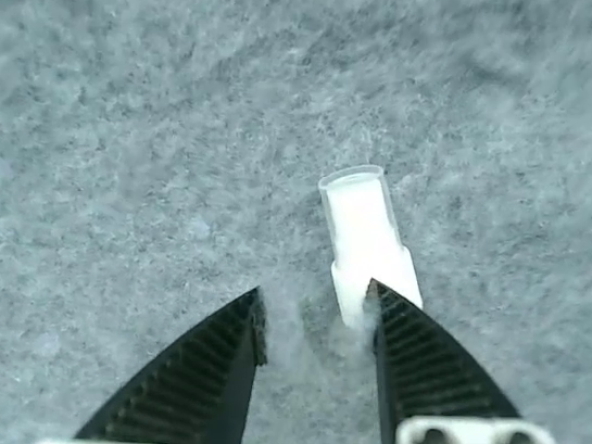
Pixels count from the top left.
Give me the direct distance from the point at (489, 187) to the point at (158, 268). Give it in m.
It's about 0.097 m.
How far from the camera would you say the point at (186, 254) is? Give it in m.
Around 0.144 m.
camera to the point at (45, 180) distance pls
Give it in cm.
The camera is 13.8 cm from the point at (45, 180).
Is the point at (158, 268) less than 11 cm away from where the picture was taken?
No
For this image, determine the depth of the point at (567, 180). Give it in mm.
About 133 mm.
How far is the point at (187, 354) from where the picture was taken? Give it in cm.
I'd say 10.4 cm.
